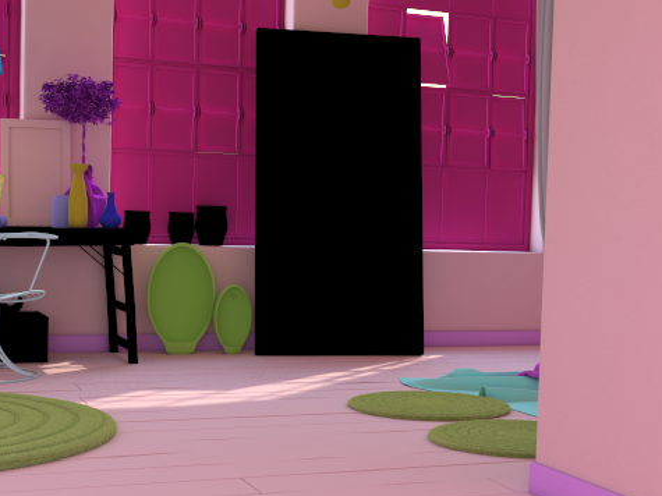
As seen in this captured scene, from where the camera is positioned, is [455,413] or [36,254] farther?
[36,254]

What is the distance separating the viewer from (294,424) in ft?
18.2

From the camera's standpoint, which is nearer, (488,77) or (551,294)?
(551,294)

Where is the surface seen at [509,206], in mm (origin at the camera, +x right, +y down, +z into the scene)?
(1378, -317, 9489)

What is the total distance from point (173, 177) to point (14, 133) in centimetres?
113

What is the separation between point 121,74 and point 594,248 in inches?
203

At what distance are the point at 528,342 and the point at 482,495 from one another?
17.1ft

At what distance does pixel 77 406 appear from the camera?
5.58m

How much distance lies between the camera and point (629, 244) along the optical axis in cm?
373

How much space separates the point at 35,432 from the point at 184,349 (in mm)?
3266

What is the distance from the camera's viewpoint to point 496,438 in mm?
5138

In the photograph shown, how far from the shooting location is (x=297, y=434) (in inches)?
209

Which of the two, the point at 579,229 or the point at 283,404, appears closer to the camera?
the point at 579,229

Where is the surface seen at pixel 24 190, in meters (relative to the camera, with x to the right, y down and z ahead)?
(-1.91, -0.36, 7.90)

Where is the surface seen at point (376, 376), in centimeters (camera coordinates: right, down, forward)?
(27, 76, 726)

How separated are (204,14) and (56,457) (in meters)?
4.60

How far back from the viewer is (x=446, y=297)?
29.8ft

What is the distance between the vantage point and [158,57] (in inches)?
334

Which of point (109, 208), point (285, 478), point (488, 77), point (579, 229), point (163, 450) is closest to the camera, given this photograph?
point (579, 229)

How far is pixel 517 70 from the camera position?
31.1 ft

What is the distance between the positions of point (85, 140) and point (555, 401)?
4788 millimetres

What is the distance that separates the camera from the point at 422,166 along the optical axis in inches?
363

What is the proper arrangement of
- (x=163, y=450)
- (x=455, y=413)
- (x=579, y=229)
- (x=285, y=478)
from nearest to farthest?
(x=579, y=229), (x=285, y=478), (x=163, y=450), (x=455, y=413)
